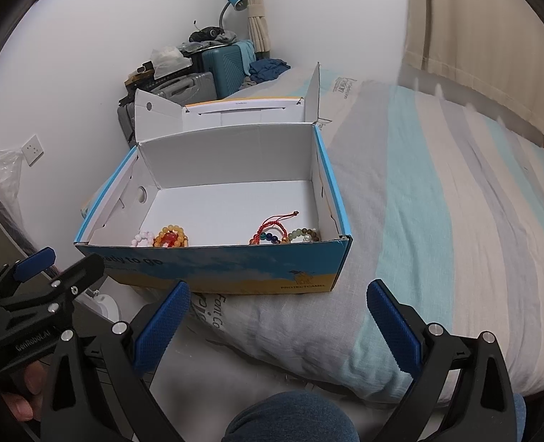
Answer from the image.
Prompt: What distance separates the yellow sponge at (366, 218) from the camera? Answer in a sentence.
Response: This image doesn't seem to have a yellow sponge in it.

Prompt: distance from camera to the spot at (141, 193)? Answer in a sentence.
Response: Relative to the camera, the spot at (141, 193) sits at a depth of 37.5 cm.

Prompt: Between the spot at (365, 206) and the spot at (207, 212), what's the distance? Answer in a sentence.
Response: The 3D distance between the spot at (365, 206) and the spot at (207, 212) comes to 27.8 cm.

Prompt: Find the striped bedspread. Give the pixel, then the depth in cm.
Response: (435, 188), 38.0 cm

